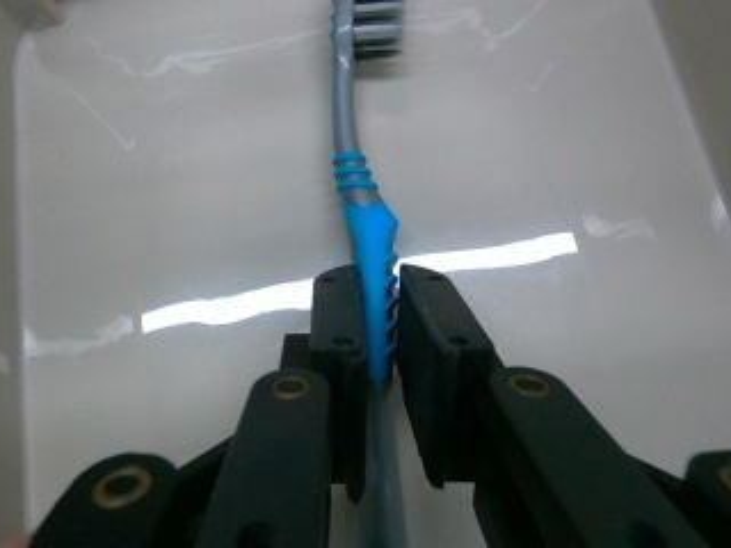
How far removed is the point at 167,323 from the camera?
115 mm

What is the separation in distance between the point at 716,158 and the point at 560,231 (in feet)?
0.142

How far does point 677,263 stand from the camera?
12.3 centimetres

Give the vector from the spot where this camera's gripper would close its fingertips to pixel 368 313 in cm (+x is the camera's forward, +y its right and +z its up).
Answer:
(-2.0, -0.3, 0.0)

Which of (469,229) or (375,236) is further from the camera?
(469,229)

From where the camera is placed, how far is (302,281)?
0.387ft

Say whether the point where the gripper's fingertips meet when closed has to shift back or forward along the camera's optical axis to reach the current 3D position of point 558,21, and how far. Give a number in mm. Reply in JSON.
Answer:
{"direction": "forward", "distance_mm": 22}

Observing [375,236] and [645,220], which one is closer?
[375,236]

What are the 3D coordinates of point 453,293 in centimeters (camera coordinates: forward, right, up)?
(8.8, 1.5, -0.3)

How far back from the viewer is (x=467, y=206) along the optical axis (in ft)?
0.405

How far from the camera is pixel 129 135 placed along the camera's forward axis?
125 millimetres

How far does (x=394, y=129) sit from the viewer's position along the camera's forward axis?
0.417ft

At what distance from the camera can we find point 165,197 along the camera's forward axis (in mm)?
122

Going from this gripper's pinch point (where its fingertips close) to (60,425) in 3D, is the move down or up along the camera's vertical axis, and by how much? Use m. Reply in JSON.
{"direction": "down", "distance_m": 0.027}

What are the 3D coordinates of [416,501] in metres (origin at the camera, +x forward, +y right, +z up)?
(0.098, 0.010, -0.045)

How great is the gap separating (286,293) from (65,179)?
65mm

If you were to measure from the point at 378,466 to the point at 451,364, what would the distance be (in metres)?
0.028

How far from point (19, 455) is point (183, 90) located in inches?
3.80

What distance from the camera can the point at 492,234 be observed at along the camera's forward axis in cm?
12.2

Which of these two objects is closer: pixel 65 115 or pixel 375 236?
pixel 375 236

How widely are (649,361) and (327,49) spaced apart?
0.365 ft

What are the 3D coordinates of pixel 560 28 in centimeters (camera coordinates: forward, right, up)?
(13.6, 5.2, 6.6)

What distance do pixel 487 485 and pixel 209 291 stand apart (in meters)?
0.075

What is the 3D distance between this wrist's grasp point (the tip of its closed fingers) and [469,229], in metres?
0.030

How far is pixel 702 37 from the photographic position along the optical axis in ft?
0.411
